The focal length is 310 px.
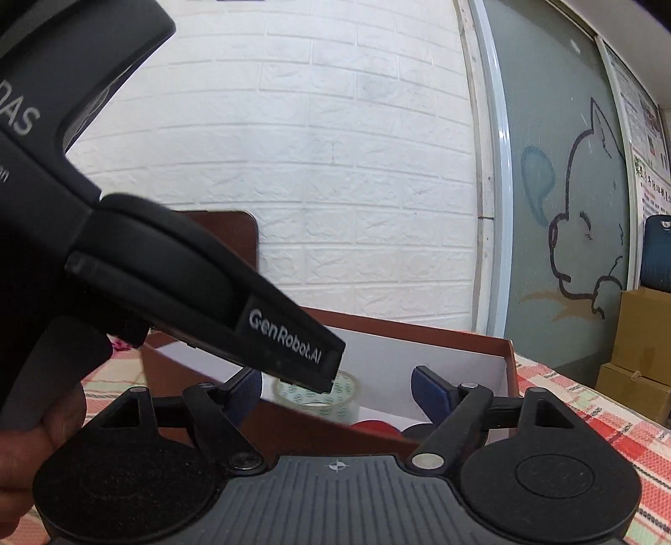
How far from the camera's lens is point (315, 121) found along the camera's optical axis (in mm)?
510

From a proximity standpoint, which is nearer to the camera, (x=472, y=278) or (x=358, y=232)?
(x=358, y=232)

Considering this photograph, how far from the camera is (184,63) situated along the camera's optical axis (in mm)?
416

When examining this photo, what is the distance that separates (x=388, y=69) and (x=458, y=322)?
1.893 feet

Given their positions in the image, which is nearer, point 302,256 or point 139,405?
point 139,405

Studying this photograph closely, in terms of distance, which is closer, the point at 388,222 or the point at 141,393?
the point at 141,393

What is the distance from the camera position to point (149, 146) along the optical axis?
435mm

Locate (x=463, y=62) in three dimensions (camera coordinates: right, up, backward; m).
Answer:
(0.309, 0.583, -0.566)

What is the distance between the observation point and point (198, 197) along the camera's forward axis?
1.570 ft

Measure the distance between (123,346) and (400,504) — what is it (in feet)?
1.870

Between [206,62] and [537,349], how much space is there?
104.6cm

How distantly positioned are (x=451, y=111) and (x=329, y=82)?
28.1 centimetres

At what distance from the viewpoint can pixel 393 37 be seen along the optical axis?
1.684 feet

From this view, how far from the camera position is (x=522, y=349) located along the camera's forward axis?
714 millimetres

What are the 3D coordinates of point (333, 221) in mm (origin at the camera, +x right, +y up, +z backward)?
(-11, 135, -552)

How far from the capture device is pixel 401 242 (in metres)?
0.594

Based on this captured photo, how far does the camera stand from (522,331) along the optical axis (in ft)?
2.307

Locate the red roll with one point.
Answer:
[375,429]
